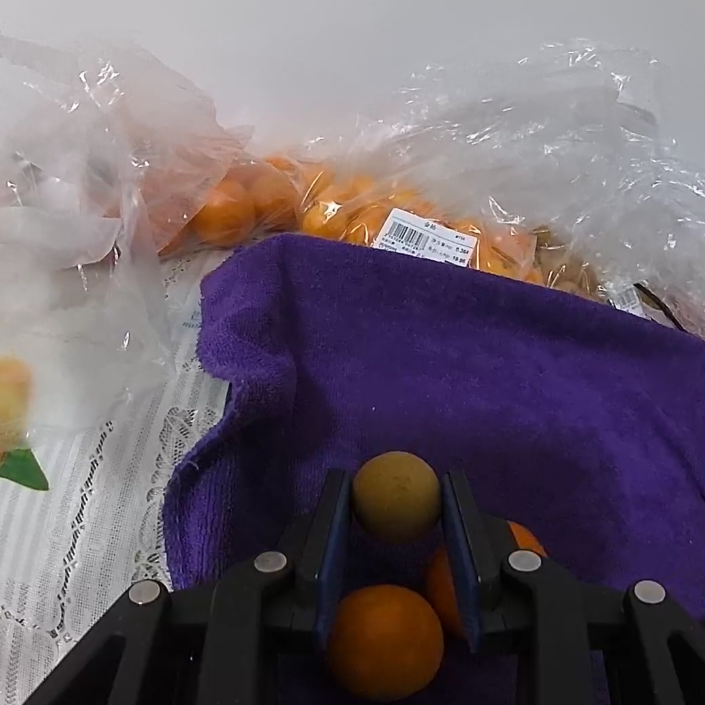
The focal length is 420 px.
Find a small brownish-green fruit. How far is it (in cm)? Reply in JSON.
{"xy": [396, 488], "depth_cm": 11.1}
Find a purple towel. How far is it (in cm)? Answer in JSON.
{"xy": [600, 427], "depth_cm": 20.8}
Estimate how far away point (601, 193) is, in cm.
29.1
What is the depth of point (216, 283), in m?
0.163
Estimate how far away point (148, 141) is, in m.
0.148
